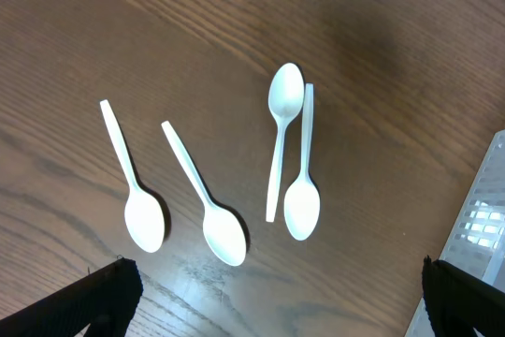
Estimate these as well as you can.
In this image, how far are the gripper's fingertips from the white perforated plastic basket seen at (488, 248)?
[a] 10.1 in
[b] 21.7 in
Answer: [a] 10.1 in
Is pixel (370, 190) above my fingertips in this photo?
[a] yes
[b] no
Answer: [a] yes
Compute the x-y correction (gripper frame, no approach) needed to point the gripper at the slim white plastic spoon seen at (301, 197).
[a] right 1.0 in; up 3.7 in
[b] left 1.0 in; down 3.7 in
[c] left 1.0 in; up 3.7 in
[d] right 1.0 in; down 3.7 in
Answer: [d] right 1.0 in; down 3.7 in
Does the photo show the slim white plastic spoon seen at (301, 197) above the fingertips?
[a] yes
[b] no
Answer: [a] yes
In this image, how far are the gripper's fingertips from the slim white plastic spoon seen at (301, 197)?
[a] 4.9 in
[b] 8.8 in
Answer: [b] 8.8 in
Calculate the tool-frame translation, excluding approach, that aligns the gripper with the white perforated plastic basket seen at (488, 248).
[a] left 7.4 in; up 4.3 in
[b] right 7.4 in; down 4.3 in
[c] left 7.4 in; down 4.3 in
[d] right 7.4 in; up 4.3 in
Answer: [b] right 7.4 in; down 4.3 in
